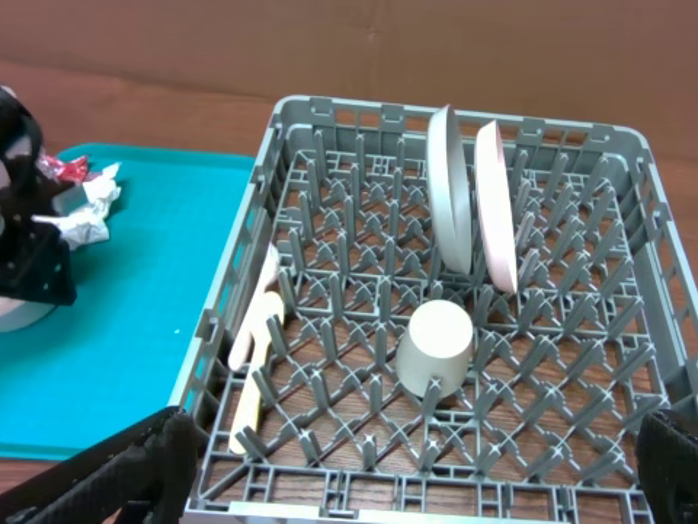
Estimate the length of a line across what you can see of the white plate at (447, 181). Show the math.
Actual span ≈ 16.1 cm
Edge pixels: (439, 110), (457, 271)
Span in pixels = √((457 - 439)² + (271 - 110)²) = 162 px
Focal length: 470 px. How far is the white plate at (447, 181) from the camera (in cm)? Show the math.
Distance = focal length · actual span / span in pixels = 470 · 16.1 / 162 = 46.7 cm
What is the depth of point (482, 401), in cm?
47.4
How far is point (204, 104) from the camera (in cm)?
75.5
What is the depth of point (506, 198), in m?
0.44
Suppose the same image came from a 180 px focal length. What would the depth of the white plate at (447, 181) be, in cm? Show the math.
Distance = focal length · actual span / span in pixels = 180 · 16.1 / 162 = 17.9 cm
